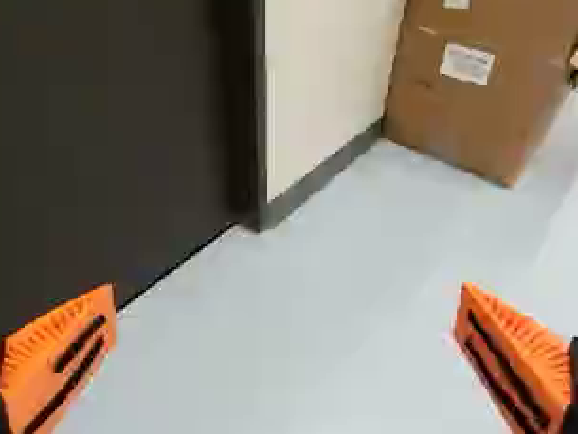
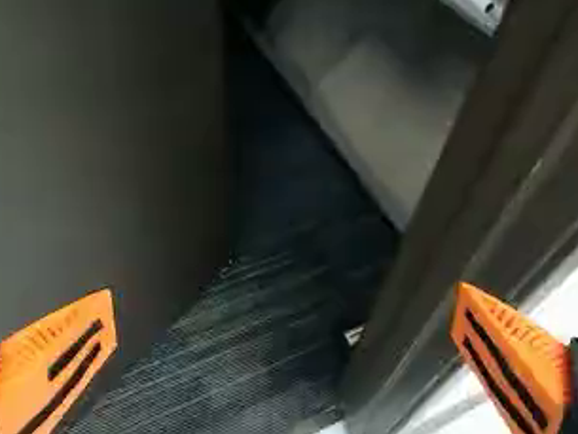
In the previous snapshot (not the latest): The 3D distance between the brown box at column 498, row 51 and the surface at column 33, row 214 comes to 1277 mm.
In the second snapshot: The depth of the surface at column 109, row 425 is 853 mm.
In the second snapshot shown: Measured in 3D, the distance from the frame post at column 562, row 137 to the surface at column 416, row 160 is 840 mm.
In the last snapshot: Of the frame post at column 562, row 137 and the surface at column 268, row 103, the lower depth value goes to the frame post at column 562, row 137.
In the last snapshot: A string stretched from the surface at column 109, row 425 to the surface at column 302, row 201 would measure 681 mm.
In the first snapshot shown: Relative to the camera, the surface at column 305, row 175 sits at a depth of 1388 mm.
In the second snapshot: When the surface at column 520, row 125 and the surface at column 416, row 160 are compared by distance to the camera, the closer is the surface at column 520, row 125.
